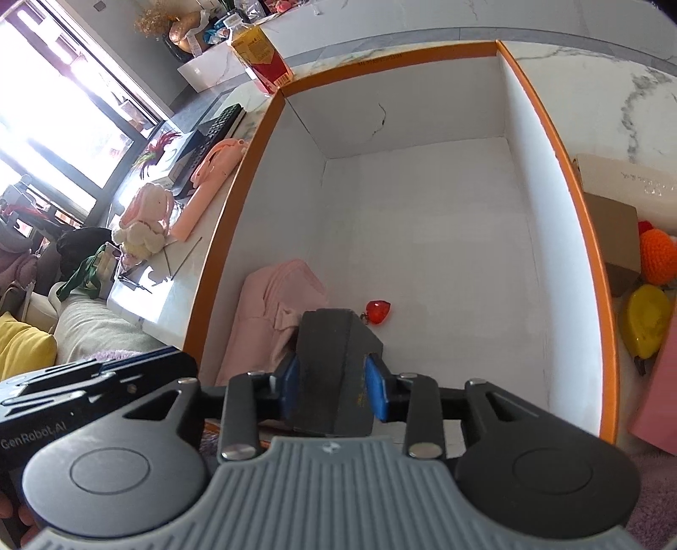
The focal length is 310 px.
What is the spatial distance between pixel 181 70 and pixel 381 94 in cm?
256.6

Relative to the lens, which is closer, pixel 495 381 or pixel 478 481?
pixel 478 481

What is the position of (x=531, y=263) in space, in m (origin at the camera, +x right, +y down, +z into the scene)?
(0.153, -0.017, 0.213)

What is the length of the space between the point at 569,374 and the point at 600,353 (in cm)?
5.0

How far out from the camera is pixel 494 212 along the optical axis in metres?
0.243

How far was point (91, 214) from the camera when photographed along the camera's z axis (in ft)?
6.111

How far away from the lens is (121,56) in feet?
5.015

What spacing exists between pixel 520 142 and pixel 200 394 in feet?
0.912

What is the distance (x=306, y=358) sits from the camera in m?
0.148

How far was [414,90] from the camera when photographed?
0.775 feet

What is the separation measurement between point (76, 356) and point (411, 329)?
1.837 ft

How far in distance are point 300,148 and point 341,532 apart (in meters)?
0.311

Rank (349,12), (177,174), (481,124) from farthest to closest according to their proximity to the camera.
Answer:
1. (349,12)
2. (177,174)
3. (481,124)

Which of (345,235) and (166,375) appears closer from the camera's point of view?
(166,375)

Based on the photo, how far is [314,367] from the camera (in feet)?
0.472

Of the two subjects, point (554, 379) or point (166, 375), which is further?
point (554, 379)

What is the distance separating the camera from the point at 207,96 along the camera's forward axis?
1.945 meters

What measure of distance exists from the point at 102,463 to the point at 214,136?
553 millimetres

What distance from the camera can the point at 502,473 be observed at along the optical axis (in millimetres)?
47

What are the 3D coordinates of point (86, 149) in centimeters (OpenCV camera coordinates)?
(-192.7, -105.9, 174.6)

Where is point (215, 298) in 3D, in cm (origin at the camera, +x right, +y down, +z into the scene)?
(-7.6, 0.9, 19.5)

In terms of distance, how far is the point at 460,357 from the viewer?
8.33 inches

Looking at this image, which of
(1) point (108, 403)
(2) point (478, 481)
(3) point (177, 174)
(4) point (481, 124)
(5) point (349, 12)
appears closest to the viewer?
(2) point (478, 481)
